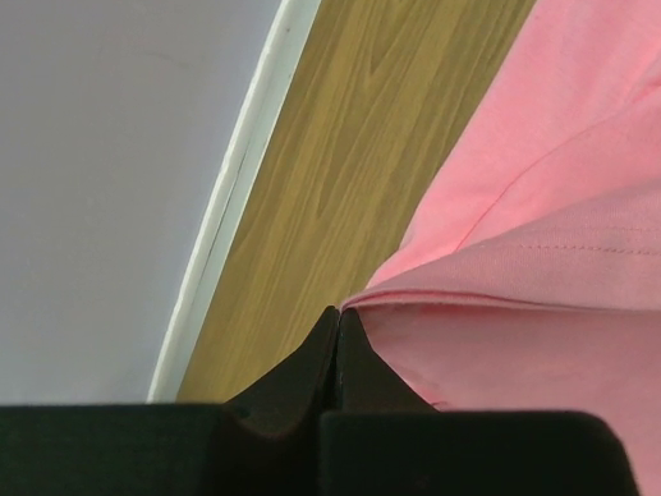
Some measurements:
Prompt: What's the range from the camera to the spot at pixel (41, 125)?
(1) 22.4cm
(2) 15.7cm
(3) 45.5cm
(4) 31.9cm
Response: (4) 31.9cm

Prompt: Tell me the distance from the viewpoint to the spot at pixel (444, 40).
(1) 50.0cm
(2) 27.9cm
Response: (2) 27.9cm

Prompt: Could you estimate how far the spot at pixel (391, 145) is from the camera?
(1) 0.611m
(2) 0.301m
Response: (2) 0.301m

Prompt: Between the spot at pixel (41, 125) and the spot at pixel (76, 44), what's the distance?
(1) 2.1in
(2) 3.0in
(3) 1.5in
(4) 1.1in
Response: (1) 2.1in

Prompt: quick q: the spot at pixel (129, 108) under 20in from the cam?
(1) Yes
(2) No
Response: (1) Yes

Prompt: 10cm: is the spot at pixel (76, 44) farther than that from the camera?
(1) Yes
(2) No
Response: (1) Yes

